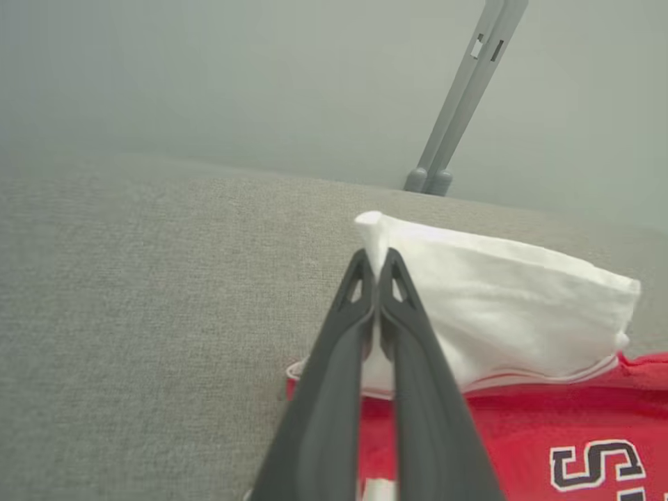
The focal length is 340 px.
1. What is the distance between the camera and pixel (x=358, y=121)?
58.9 centimetres.
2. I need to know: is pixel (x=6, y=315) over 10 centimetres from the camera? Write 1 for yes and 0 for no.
1
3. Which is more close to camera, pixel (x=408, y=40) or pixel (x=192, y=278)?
Pixel (x=192, y=278).
